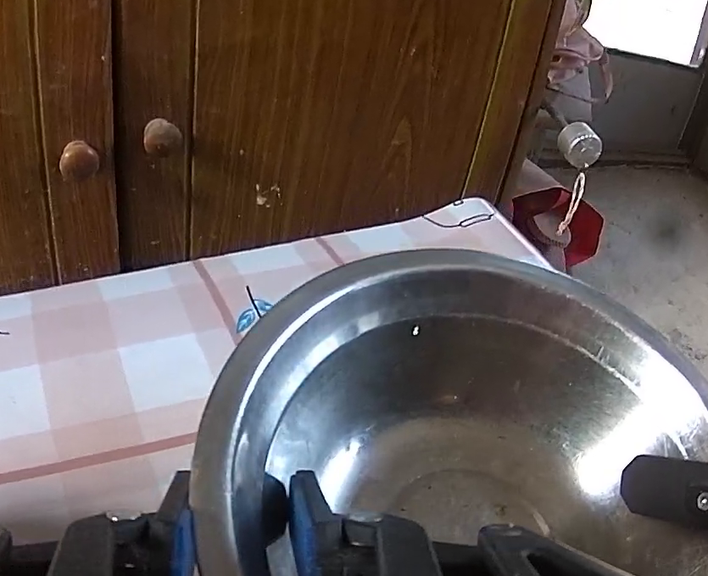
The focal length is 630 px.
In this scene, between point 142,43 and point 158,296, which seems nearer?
point 158,296

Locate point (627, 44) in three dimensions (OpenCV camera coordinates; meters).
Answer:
(0.792, -0.687, 1.576)

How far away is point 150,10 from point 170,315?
8.72 inches

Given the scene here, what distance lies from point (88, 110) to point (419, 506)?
0.337 meters

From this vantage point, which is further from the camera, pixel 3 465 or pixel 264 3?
pixel 264 3

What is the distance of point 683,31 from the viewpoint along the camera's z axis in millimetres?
1656

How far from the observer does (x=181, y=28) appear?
384mm

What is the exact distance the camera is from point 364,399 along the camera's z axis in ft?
0.602

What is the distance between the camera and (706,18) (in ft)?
5.431

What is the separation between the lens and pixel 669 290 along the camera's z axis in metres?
1.237

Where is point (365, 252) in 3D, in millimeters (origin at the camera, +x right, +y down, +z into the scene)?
(6, -18, 328)

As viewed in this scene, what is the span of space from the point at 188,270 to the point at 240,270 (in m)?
0.025

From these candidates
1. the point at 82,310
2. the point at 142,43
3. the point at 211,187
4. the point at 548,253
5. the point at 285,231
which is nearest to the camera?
the point at 82,310

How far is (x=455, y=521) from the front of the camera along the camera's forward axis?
177 mm

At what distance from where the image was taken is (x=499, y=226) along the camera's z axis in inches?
14.02

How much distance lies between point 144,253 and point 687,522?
42.9 cm

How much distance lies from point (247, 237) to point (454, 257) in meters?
0.348

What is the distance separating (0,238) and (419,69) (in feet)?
1.142

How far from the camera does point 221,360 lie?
9.96 inches

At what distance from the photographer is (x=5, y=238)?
0.407 metres

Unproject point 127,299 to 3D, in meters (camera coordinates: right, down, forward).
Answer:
(-0.101, 0.004, 0.270)

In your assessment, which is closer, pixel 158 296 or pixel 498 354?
pixel 498 354

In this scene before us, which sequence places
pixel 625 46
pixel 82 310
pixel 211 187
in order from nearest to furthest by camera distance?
1. pixel 82 310
2. pixel 211 187
3. pixel 625 46
